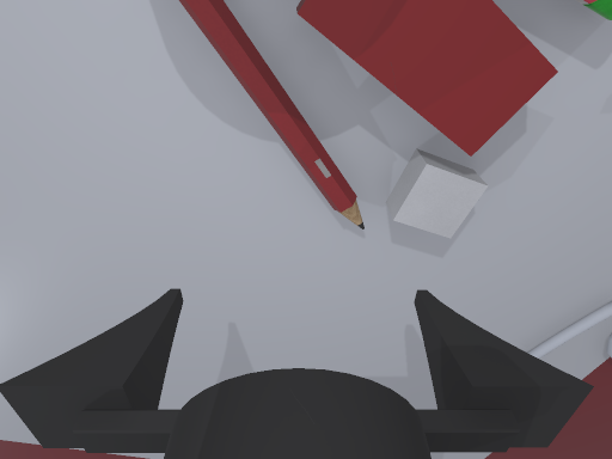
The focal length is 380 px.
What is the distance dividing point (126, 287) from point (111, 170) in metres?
0.062

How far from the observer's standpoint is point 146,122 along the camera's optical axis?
140 millimetres

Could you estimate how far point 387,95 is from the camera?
0.137 metres

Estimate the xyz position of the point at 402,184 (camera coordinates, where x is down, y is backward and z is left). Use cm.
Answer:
(-1.8, -15.2, -3.8)

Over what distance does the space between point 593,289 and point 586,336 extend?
38 millimetres

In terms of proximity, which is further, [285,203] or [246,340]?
[246,340]

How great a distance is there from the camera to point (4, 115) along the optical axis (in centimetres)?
13.6

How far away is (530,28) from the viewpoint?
126mm

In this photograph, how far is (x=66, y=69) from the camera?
12.9 centimetres

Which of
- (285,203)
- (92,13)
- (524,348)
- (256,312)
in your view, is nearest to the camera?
(92,13)

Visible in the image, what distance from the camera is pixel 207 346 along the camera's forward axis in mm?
210

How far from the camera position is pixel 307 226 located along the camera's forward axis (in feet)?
0.550

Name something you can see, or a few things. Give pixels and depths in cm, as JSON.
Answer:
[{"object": "block", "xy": [434, 194], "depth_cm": 14.5}, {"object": "pencil", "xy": [273, 102], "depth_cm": 12.7}]

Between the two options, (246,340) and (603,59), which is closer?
(603,59)

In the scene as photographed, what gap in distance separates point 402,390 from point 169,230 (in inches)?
6.78

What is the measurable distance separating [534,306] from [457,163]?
4.01 inches

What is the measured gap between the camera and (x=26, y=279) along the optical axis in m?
0.179

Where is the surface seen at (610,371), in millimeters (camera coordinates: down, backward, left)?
(87, -237, -187)
